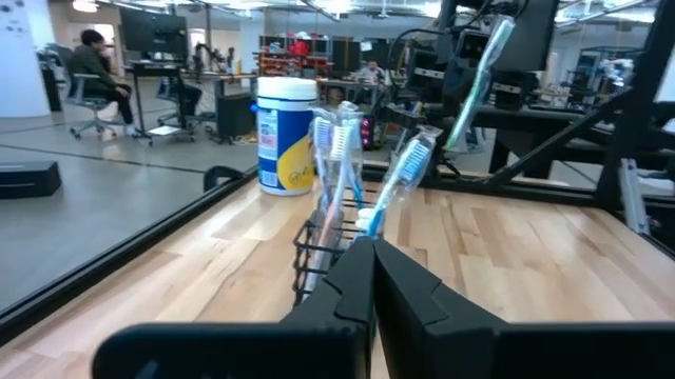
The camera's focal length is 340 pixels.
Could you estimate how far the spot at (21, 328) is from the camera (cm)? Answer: 23.6 cm
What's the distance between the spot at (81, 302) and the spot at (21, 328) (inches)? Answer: 1.4 in
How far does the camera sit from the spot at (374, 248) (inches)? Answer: 3.8 in
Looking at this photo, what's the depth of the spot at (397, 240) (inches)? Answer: 14.9 in
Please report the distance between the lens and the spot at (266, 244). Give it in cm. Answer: 35.3 cm
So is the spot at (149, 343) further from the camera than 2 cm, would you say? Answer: Yes
